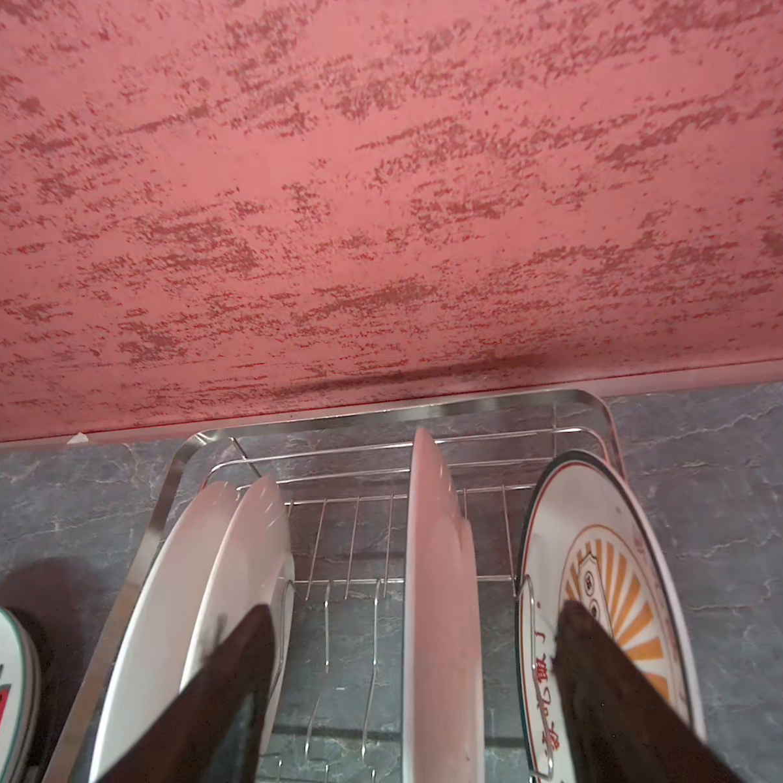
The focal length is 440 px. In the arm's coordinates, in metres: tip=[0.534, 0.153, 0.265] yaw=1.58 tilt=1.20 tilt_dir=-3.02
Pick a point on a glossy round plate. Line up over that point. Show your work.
Glossy round plate: pixel (592, 558)
Spot straight below the gripper: (464, 688)
Error right in the picture ≈ 0.058 m
Error up in the picture ≈ 0.060 m
Picture right, in the arm's axes = (cos(yaw), sin(yaw)) = (cos(1.58), sin(1.58)) = (-0.009, 1.000)
Picture up, in the arm's axes = (-sin(yaw), cos(yaw)) = (-1.000, -0.009)
Move = error right × picture right + error up × picture up = 0.058 × (-0.009, 1.000) + 0.060 × (-1.000, -0.009) = (-0.061, 0.057) m
New position = tip + move = (0.534, 0.153) + (-0.061, 0.057) = (0.473, 0.210) m
Length of the move = √((-0.061)² + 0.057²) = 0.083 m
Already lined up (within 0.02 m)? 0.083 ≥ 0.02, so no
